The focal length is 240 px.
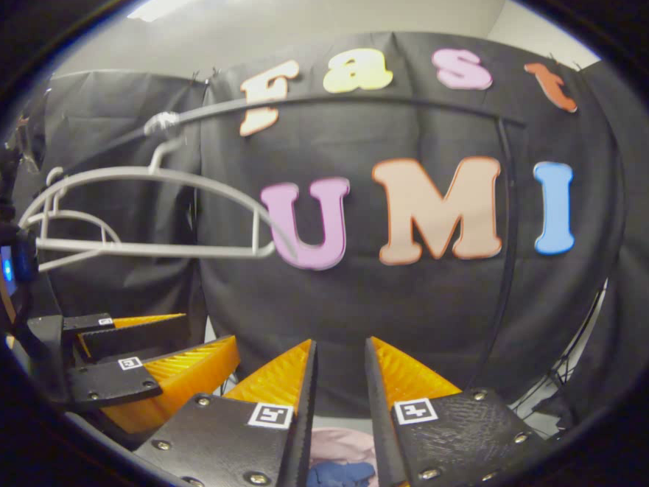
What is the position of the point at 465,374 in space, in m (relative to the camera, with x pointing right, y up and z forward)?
(0.504, -0.540, 0.605)

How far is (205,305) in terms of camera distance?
0.87 meters

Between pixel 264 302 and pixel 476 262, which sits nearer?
pixel 476 262

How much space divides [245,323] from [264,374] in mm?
815

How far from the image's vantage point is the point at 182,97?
71.5cm

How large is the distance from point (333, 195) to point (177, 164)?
655 millimetres

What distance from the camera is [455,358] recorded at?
2.011 feet

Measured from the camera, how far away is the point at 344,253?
666mm

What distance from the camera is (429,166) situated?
537mm

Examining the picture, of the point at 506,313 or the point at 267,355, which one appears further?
the point at 267,355

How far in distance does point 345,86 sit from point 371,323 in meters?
0.87

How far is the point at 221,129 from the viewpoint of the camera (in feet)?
2.57

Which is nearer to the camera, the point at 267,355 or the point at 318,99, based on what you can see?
the point at 318,99

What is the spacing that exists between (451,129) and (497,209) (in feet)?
0.91

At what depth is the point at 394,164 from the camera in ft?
1.82

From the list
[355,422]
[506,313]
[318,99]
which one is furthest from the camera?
[355,422]

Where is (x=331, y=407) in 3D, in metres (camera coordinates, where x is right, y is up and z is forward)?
(0.016, -0.793, 0.773)

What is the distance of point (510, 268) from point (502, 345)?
532mm

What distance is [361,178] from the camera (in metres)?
0.61

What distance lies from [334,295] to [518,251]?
0.56 meters

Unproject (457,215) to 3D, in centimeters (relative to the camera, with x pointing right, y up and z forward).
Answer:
(33.8, 8.2, 52.7)

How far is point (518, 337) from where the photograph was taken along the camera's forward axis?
0.51 m

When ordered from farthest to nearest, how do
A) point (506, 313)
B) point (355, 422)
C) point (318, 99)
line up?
1. point (355, 422)
2. point (506, 313)
3. point (318, 99)
